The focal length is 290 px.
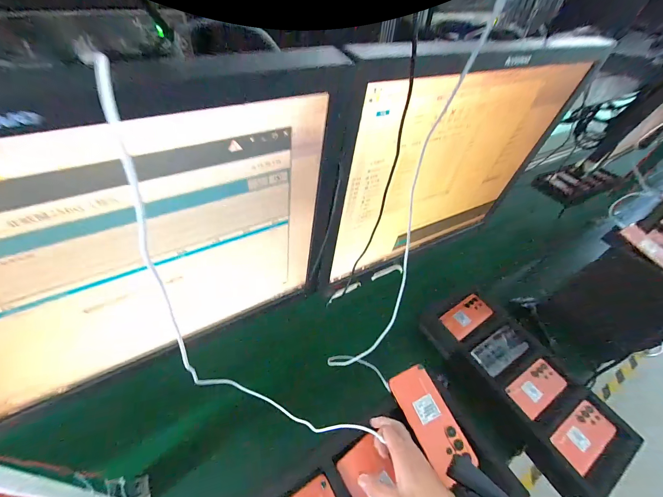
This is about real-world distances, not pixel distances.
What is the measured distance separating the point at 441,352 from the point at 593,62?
2.389 ft

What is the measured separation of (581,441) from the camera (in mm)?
625

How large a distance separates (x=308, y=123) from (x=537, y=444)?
2.650ft

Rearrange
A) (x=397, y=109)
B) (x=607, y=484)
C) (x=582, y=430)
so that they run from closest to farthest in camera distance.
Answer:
(x=397, y=109)
(x=607, y=484)
(x=582, y=430)

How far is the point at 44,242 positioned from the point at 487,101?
1.338 feet

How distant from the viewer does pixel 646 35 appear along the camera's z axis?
0.621 metres

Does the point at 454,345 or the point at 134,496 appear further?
the point at 454,345

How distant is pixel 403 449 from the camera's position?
0.389m

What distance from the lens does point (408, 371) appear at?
0.532 meters

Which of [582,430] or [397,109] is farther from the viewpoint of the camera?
[582,430]

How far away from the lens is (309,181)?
0.253m

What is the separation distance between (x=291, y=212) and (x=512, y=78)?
0.277 meters

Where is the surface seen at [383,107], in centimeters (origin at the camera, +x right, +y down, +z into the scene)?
(4.4, -11.8, 23.9)

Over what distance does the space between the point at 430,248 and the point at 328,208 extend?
0.692 meters

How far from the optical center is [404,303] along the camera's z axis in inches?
37.14

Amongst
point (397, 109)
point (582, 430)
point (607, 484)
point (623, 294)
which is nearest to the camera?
point (397, 109)

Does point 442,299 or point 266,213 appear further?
point 442,299

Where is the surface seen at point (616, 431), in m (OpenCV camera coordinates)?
(0.622, 0.399, 0.628)

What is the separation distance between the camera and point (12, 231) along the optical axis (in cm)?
15.9

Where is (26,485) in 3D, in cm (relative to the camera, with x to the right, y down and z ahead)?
(-38.2, 29.7, 35.9)

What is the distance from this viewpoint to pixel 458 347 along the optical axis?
0.802m

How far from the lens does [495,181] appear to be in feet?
1.514

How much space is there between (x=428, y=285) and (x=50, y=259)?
0.877m
